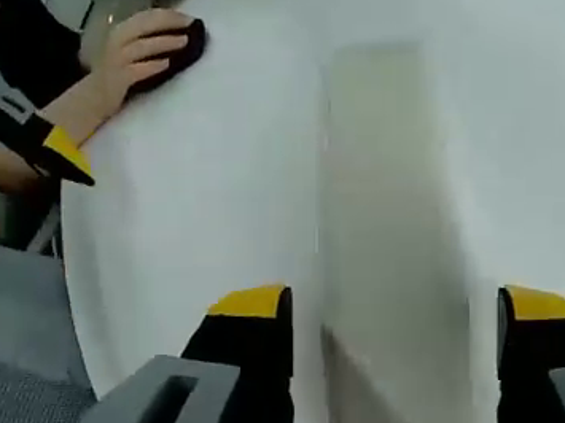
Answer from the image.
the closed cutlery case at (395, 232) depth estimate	15 centimetres
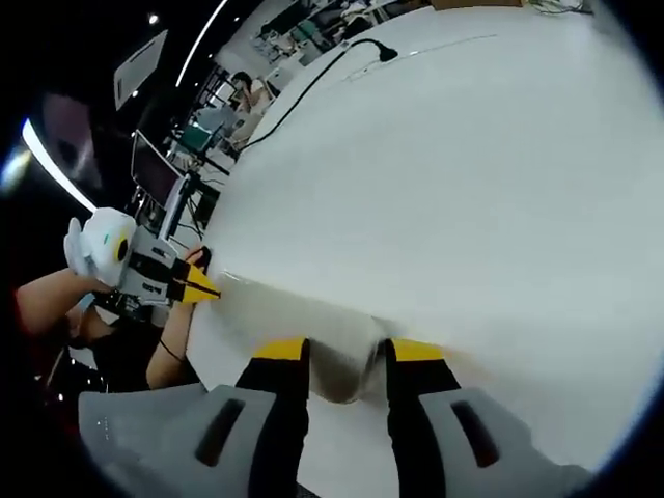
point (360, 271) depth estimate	16 centimetres
